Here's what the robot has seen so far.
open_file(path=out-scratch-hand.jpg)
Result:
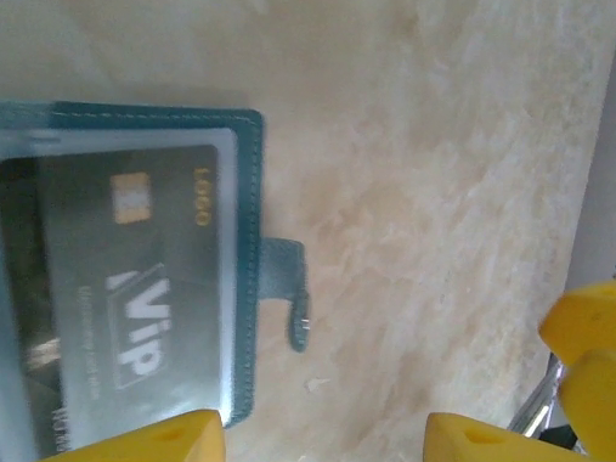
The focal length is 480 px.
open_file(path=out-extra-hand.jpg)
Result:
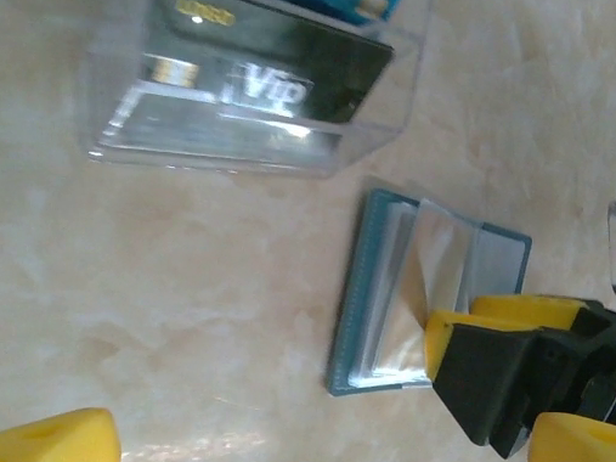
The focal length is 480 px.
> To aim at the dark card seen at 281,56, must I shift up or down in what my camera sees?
up
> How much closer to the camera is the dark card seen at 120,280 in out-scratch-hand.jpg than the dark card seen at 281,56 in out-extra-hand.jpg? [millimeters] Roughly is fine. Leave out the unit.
43
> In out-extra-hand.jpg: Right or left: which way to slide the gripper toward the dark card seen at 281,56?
left
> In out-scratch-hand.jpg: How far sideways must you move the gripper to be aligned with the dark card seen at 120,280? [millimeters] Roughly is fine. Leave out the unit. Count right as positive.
-47
